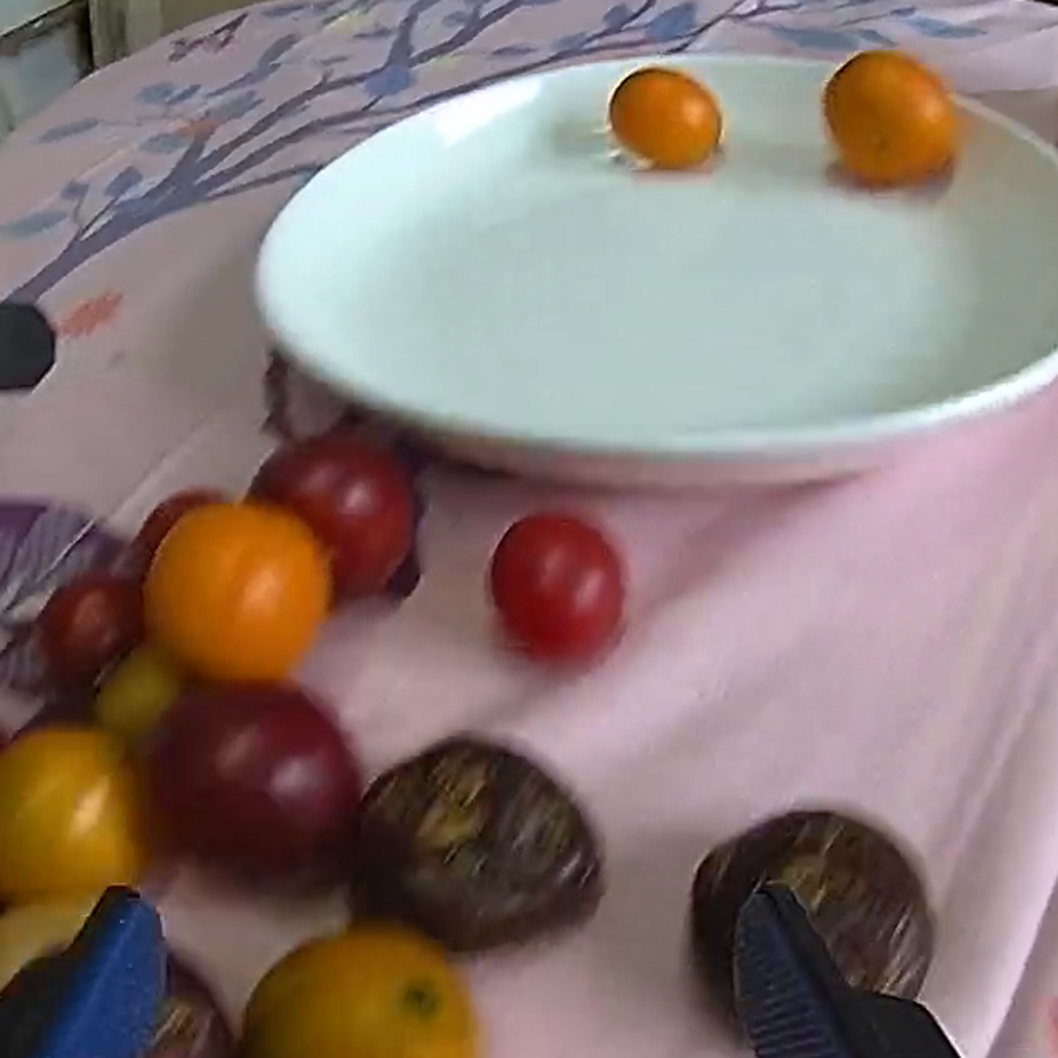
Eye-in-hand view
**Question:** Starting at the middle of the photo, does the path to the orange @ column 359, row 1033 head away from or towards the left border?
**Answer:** Towards.

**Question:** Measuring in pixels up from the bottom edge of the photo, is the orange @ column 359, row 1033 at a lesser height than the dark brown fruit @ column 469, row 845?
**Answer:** Yes.

